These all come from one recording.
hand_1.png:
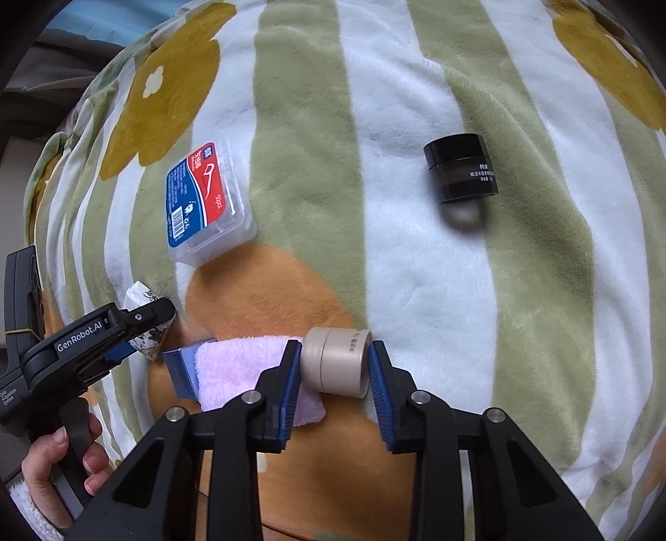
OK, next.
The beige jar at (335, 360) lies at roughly 108 mm from the camera.
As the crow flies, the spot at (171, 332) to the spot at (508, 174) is 261 mm.
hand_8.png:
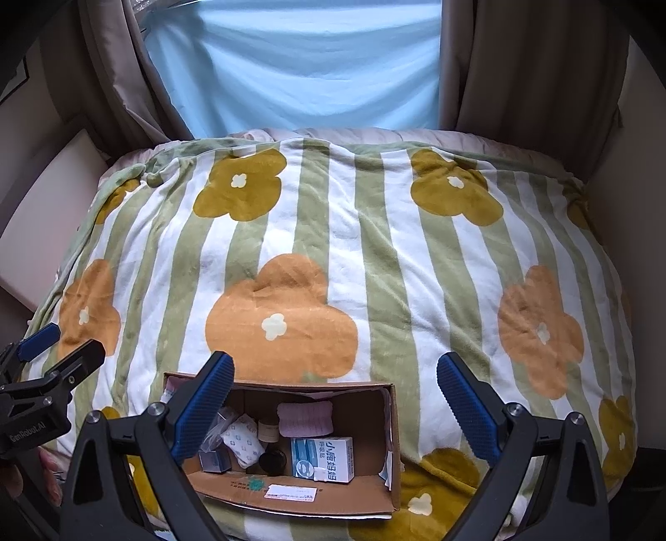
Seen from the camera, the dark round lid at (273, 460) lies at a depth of 307 mm.
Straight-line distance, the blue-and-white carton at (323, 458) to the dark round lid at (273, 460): 79 mm.
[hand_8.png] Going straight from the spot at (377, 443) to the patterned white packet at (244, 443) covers 190 mm.
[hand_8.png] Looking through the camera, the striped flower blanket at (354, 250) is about 496 mm away.
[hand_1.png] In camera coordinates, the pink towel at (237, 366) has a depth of 134 mm.
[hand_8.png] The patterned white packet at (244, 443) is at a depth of 302 mm.
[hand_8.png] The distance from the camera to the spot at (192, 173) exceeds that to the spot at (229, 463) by 327 mm.
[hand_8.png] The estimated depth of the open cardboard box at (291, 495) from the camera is 245 mm.
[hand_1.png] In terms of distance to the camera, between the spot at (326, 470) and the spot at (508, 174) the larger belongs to the spot at (326, 470).
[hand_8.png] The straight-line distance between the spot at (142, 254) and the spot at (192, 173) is 308 mm.
